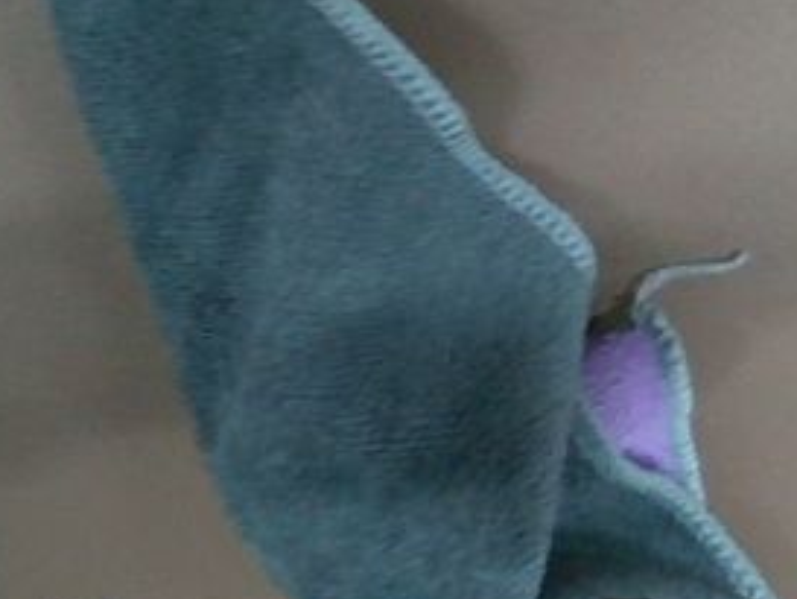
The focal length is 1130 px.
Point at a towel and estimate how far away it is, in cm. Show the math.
Position in the image: (451, 471)
Edge pixels: (180, 367), (575, 224)
Apparent span = √((575 - 180)² + (367 - 224)²) = 420 px
Physical span ≈ 8.1 cm
Depth = focal length · physical span / apparent span = 1130 · 8.1 / 420 = 21.8 cm
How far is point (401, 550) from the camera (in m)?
0.22
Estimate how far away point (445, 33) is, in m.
0.20
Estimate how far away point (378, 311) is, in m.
0.20
